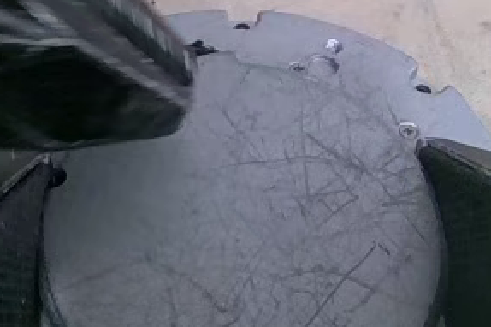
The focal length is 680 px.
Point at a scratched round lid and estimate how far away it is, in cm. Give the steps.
Pixel: (243, 264)
Edges: (63, 165), (437, 298)
Size in the image = √((437 - 63)² + (298 - 165)²) = 397 px
Actual size ≈ 5.4 cm
Distance = focal length × actual size / size in the image = 680 × 5.4 / 397 = 9.2 cm
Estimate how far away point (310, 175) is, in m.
0.098
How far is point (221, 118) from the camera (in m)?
0.104
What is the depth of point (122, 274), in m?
0.089
